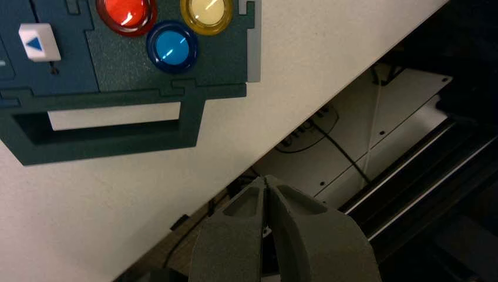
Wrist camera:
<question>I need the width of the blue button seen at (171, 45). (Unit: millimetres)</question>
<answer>20</answer>
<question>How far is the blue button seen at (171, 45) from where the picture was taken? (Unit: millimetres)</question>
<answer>159</answer>
